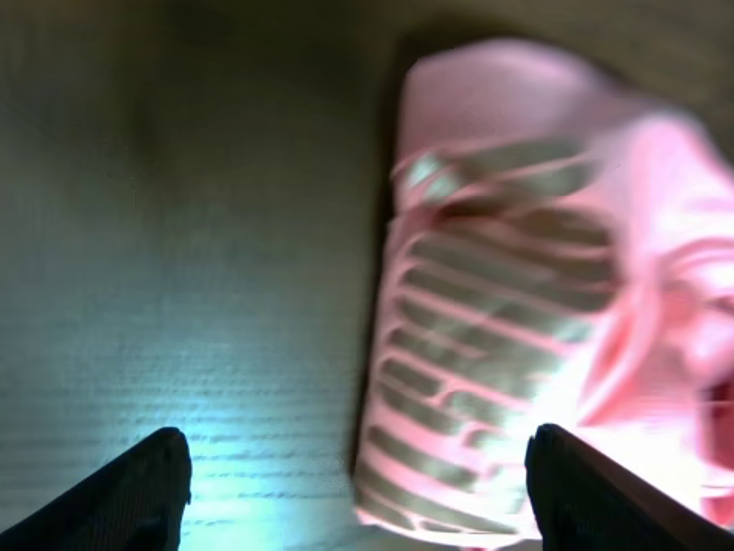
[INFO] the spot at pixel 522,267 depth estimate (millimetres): 162
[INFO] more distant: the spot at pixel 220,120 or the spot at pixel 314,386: spot at pixel 314,386
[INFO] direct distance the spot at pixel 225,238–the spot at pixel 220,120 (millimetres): 40
